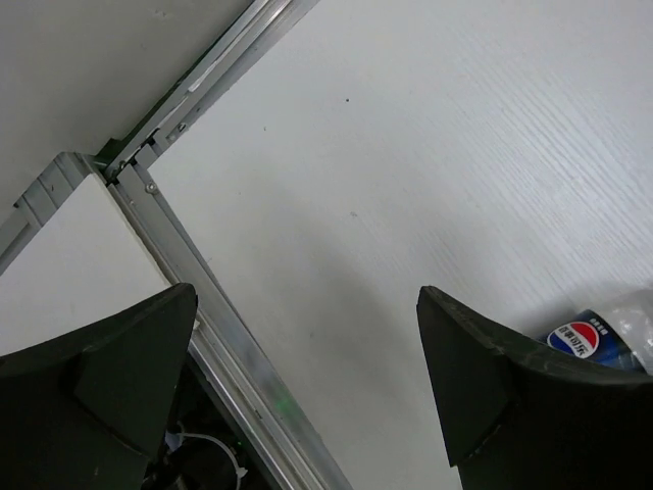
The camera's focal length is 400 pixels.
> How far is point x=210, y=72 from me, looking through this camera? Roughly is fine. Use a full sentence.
Point x=210, y=72 is at a depth of 36 centimeters.
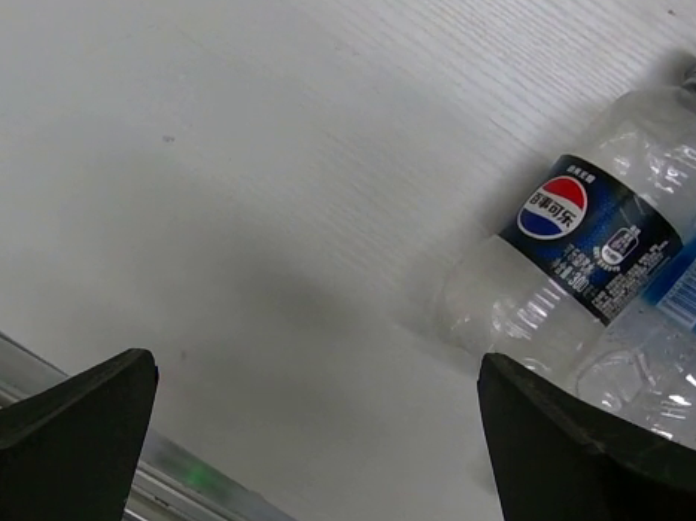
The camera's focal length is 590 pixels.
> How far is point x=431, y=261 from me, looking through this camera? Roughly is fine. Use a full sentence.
Point x=431, y=261 is at a depth of 27 centimeters.
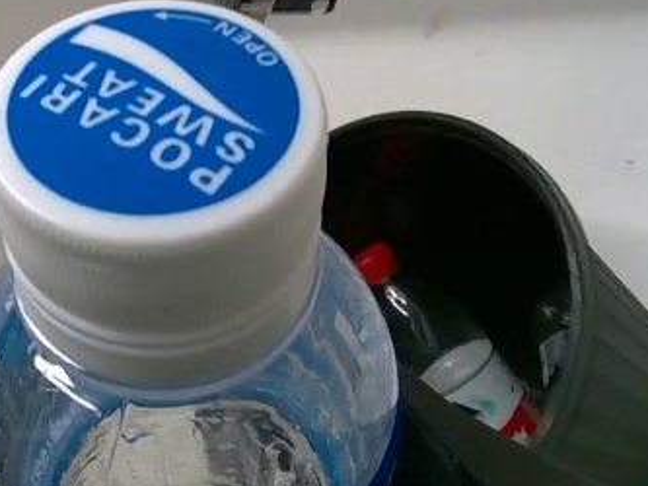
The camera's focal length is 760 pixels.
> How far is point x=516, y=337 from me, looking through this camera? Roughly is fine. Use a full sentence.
Point x=516, y=337 is at a depth of 56 centimeters.
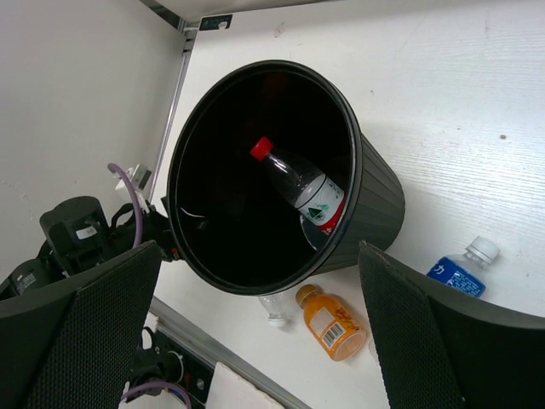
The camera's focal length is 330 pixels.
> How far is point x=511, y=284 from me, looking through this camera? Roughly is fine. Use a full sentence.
Point x=511, y=284 is at a depth of 41 centimeters.
